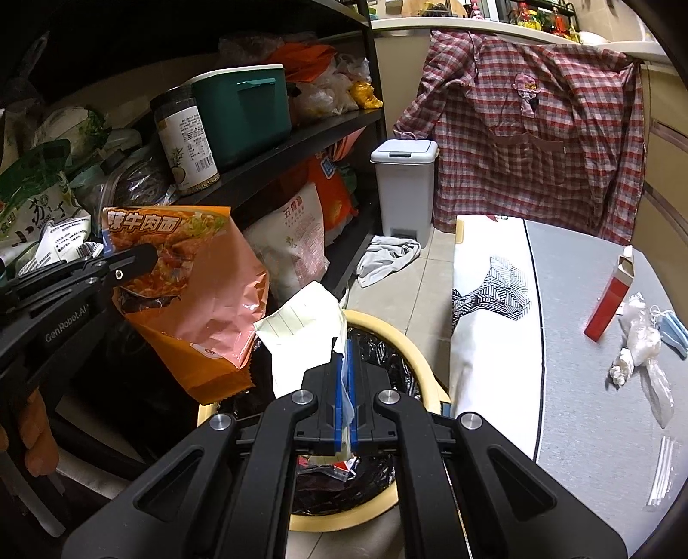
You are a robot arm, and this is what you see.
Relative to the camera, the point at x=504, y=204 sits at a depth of 860 millimeters.
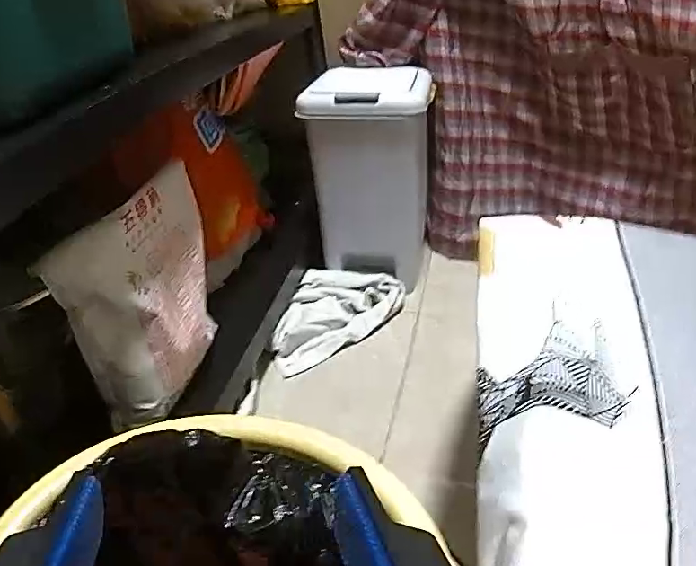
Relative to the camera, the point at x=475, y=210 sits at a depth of 1041 millimeters.
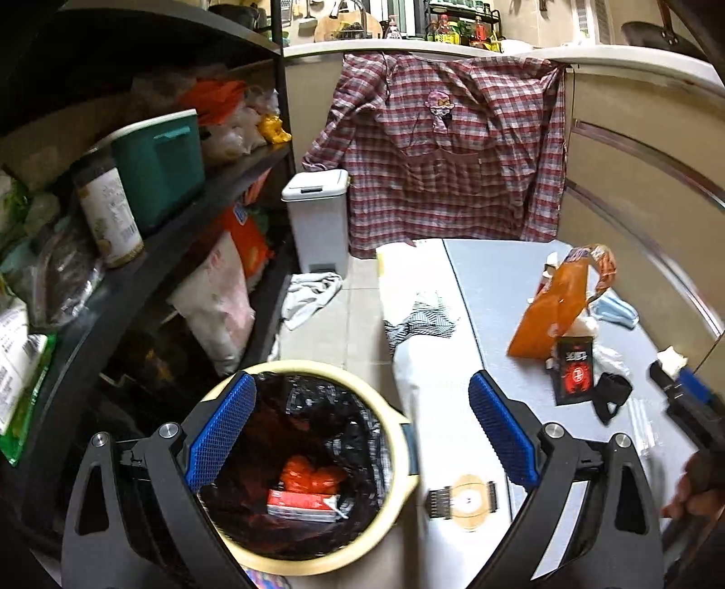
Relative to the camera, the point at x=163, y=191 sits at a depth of 321 millimeters.
